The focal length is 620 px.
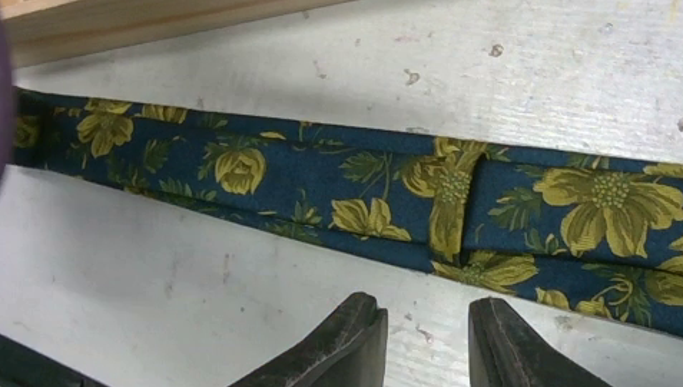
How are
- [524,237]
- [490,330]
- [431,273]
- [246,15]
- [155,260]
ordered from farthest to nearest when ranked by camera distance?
[155,260], [246,15], [431,273], [524,237], [490,330]

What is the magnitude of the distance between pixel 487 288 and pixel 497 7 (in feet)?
0.365

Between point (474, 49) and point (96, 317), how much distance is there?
0.787ft

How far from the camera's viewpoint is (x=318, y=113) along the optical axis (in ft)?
0.936

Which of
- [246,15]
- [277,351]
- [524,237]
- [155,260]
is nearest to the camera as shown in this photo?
[524,237]

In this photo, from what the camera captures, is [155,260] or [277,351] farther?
[155,260]

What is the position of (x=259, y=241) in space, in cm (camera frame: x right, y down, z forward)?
(-3.6, 2.2, 29.4)

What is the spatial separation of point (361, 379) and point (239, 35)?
0.773 ft

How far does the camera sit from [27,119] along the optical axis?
1.169ft

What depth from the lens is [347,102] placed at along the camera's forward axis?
0.278 m

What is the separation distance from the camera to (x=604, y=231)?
0.199 m

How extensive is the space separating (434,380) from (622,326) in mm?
76

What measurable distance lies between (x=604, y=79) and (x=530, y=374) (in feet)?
0.537

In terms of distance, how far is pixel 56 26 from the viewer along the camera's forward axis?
0.333m

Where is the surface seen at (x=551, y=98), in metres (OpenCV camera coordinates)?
(0.080, -0.036, 0.229)

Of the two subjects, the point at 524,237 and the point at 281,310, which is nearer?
the point at 524,237

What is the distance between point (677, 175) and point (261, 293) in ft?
0.603

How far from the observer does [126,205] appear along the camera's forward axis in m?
0.343

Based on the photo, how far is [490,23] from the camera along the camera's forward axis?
246 millimetres

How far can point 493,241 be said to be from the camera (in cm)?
22.1

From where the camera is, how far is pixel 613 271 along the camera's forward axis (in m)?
0.201

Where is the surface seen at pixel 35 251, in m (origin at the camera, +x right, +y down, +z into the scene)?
(-0.171, 0.034, 0.379)

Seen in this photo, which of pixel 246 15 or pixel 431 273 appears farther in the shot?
pixel 246 15
